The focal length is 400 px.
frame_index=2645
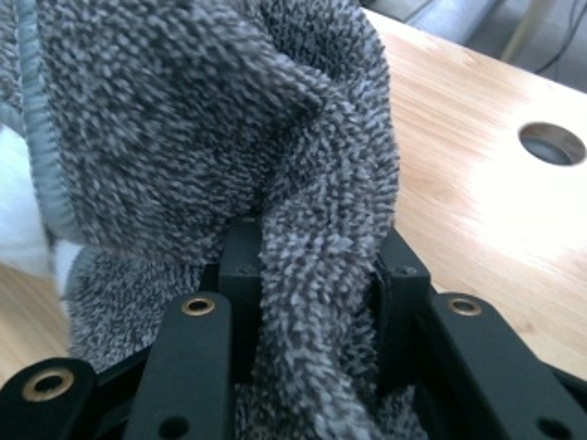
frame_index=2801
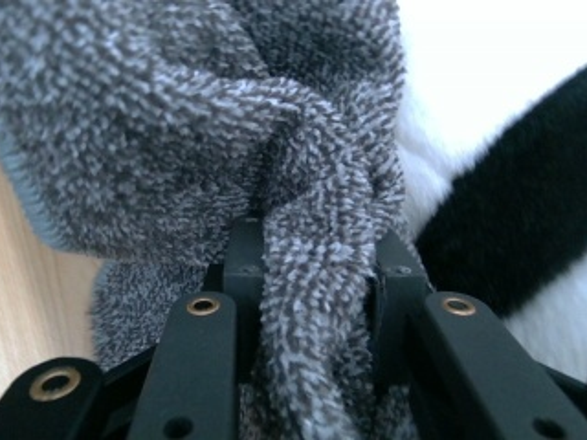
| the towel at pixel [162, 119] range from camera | 83 millimetres |
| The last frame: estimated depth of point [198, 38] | 88 millimetres |
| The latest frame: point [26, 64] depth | 77 millimetres |
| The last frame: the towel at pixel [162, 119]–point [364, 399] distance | 71 millimetres |
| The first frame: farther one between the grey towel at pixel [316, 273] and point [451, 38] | point [451, 38] |
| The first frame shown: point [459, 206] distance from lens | 274 millimetres |
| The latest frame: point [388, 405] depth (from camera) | 81 millimetres |
